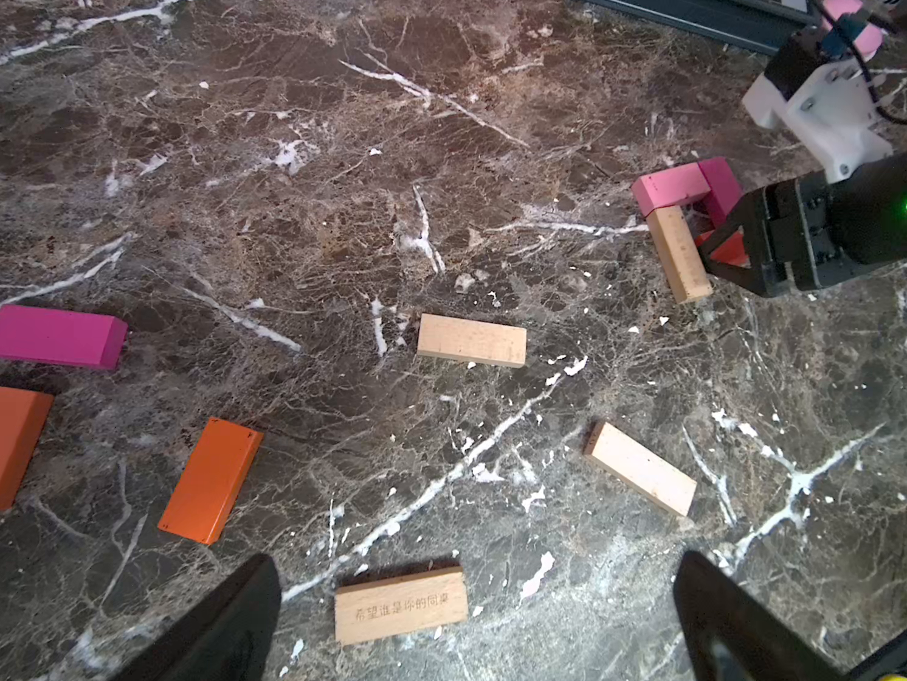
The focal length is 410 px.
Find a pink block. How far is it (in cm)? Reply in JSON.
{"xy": [34, 333], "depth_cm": 23.7}
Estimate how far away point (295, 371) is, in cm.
27.1
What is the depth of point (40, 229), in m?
0.267
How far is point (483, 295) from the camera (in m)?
0.307
